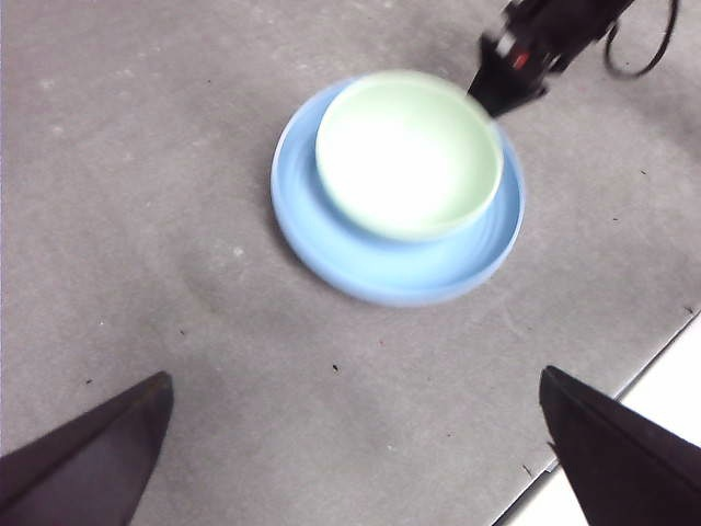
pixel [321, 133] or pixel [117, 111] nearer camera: pixel [321, 133]
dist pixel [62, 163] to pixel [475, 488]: 45.7 cm
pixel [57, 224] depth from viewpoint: 43.7 cm
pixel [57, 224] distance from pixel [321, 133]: 25.0 cm
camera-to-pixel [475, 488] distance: 35.4 cm
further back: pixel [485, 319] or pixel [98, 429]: pixel [485, 319]
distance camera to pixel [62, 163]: 47.1 cm
